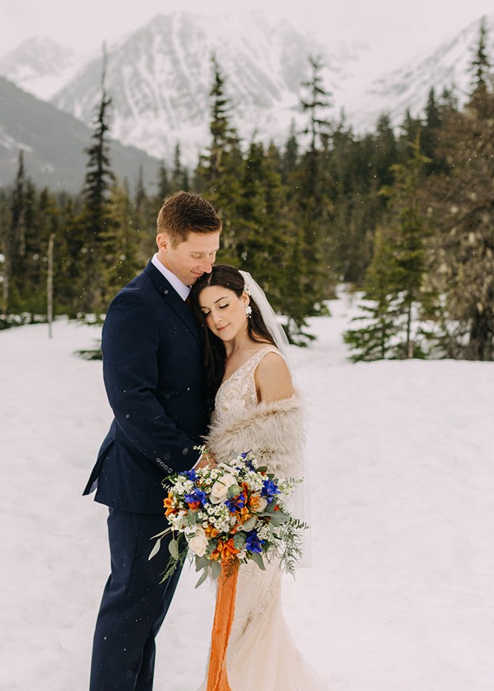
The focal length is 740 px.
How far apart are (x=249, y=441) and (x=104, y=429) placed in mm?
9299

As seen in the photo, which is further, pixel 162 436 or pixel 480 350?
pixel 480 350

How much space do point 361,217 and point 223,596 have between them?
6162 cm

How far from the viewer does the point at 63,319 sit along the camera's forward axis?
46227mm

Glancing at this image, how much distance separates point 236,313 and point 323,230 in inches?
1614

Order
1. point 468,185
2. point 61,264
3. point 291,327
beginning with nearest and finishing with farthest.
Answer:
point 468,185
point 291,327
point 61,264

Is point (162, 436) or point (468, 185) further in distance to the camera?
point (468, 185)

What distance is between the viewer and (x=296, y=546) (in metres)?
4.05

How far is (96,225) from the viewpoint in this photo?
34665 mm

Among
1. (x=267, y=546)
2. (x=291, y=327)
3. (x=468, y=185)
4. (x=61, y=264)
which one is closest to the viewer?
(x=267, y=546)

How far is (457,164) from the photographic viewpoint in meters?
19.8

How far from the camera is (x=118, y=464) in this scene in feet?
14.0

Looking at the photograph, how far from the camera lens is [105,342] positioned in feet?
13.4

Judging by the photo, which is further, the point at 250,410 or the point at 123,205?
the point at 123,205

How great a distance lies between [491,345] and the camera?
20103mm

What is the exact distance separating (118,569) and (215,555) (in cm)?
84

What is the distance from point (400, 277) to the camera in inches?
879

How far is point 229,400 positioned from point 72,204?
1666 inches

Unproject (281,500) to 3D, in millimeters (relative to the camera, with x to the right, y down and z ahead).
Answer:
(189, 858, 4082)

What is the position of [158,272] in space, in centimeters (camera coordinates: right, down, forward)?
(-51, -41, 422)

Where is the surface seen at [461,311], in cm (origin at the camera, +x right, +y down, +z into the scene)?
(565, -89, 1976)

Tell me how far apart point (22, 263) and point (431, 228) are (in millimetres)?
43690

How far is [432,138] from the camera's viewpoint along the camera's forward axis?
230ft
